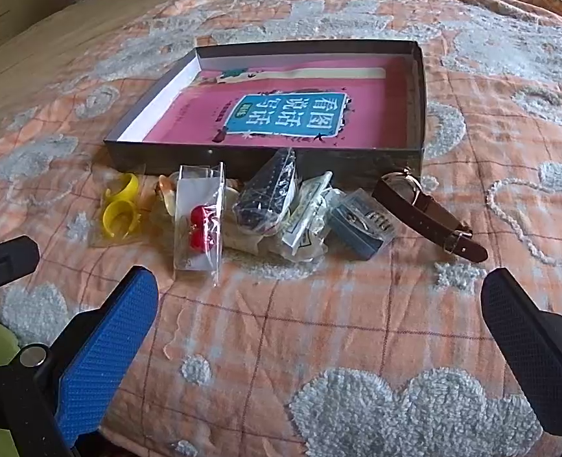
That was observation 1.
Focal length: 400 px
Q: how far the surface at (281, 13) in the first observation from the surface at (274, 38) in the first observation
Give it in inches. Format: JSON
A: {"result_in": 5.5}
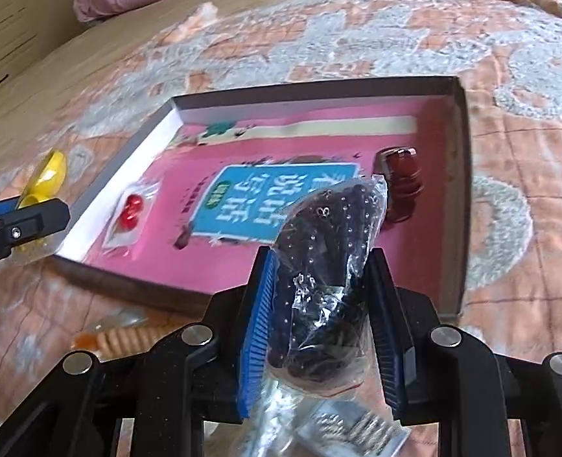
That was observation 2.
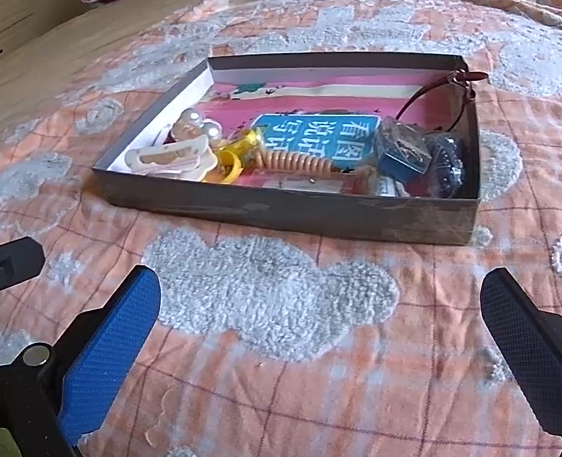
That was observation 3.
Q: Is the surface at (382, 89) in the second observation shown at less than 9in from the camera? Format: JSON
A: {"result": false}
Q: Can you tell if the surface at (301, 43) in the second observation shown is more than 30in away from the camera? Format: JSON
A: {"result": false}
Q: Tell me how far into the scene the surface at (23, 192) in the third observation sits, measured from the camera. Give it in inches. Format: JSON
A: {"result_in": 15.0}
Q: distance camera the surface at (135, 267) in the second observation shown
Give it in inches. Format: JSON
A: {"result_in": 11.5}
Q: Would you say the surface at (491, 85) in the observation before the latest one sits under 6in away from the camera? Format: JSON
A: {"result": false}
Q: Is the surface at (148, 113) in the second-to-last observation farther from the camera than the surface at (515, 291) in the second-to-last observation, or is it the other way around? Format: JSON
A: {"result": "surface at (148, 113) in the second-to-last observation"}
